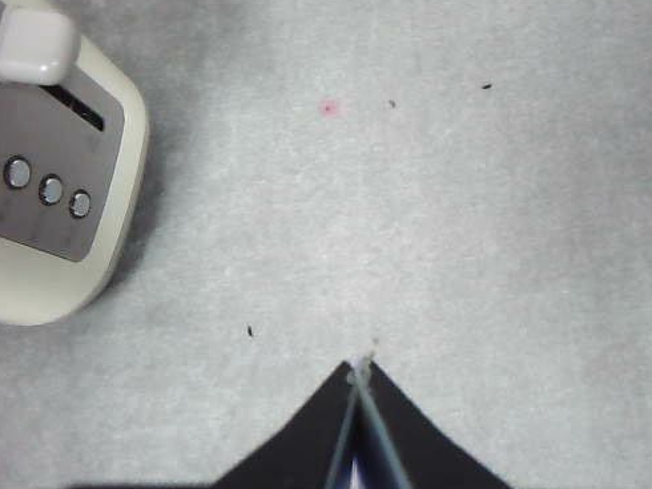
Relative to the camera, the spot at (133, 132) sits at a depth of 32.4 centimetres.
Relative to the camera, the spot at (306, 476) sits at a depth of 8.2 centimetres.
Relative to the camera, the spot at (147, 5) sits at a depth of 38.5 centimetres.
